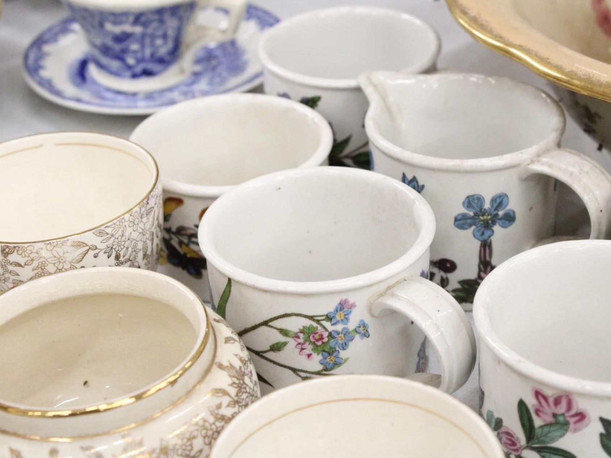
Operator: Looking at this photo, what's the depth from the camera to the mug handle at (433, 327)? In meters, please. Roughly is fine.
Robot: 0.42 m.
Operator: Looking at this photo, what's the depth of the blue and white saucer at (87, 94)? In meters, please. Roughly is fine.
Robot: 0.65 m.
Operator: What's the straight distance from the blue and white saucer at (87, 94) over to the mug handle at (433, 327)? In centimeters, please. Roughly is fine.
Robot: 30 cm.
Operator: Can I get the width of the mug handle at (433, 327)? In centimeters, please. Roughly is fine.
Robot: 3 cm.
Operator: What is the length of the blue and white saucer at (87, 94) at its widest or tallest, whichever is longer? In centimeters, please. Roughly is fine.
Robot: 13 cm.
